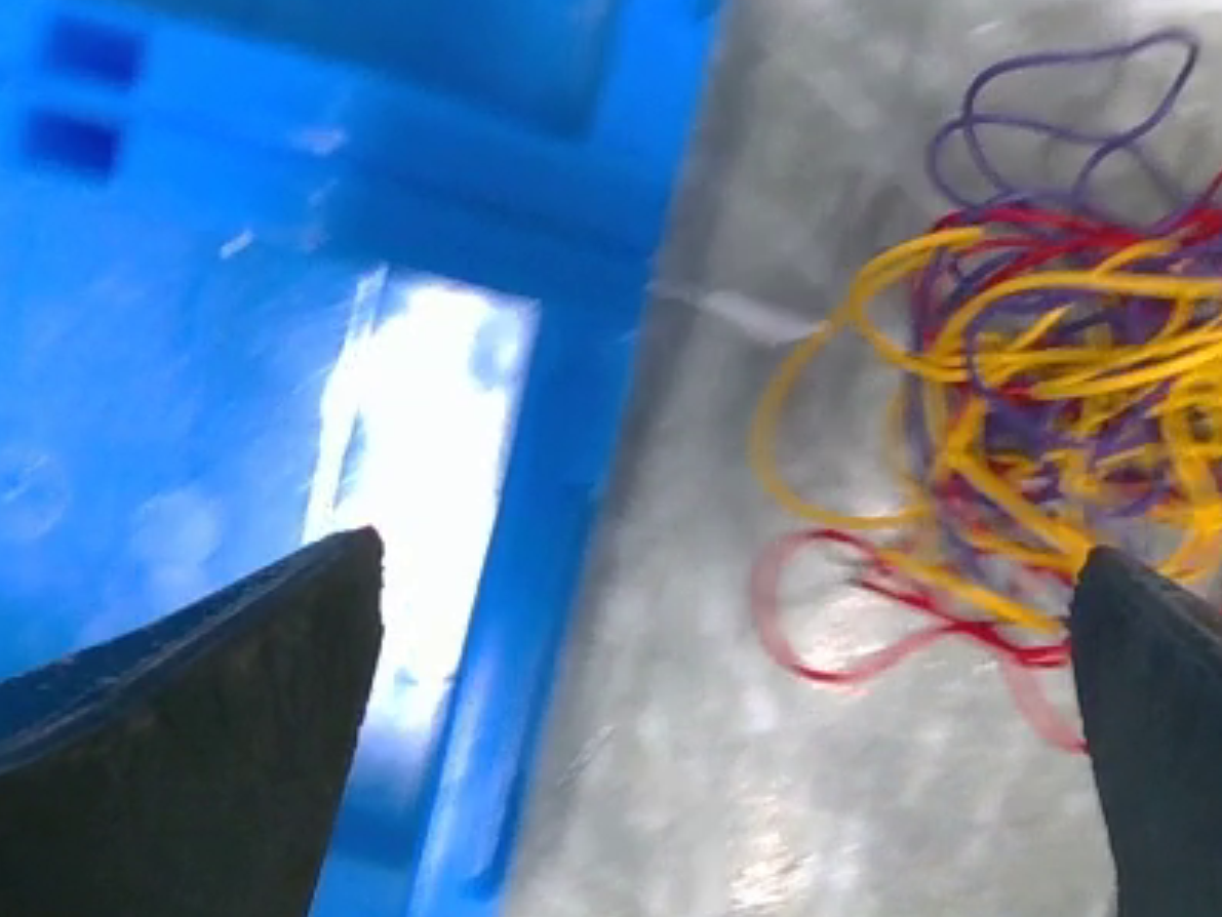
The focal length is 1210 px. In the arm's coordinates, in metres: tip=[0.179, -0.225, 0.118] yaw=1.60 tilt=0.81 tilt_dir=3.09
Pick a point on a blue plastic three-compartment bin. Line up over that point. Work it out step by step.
Blue plastic three-compartment bin: at (198, 333)
Spot straight below the gripper: (705, 468)
Gap right in the image ~ -0.103 m
Gap up in the image ~ 0.028 m
Image right, in the arm's axes = (cos(yaw), sin(yaw)) = (cos(1.60), sin(1.60)) = (-0.029, 1.000)
Image up, in the arm's axes = (-sin(yaw), cos(yaw)) = (-1.000, -0.029)
Move = gap right * image right + gap up * image up = -0.103 * (-0.029, 1.000) + 0.028 * (-1.000, -0.029) = (-0.025, -0.104) m
New position = tip + move = (0.179, -0.225) + (-0.025, -0.104) = (0.154, -0.329) m
Length of the move = sqrt((-0.025)**2 + (-0.104)**2) = 0.107 m
Lined up to begin with (within 0.02 m)? 0.107 >= 0.02, so no
